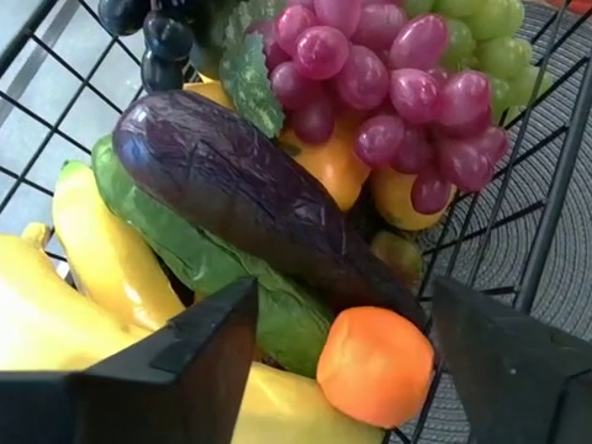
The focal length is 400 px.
Is it untrue that the orange mango is not right of the green cucumber?
yes
Tap the orange mango on its right side, camera view. Does the orange mango end up closer or farther, relative to the green cucumber?
closer
With image rows numbered from the top starting at zero, is the row number of the green cucumber larger than that of the orange mango?
no
If the photo were a map with north at the top, would the orange mango be north of the eggplant?
no
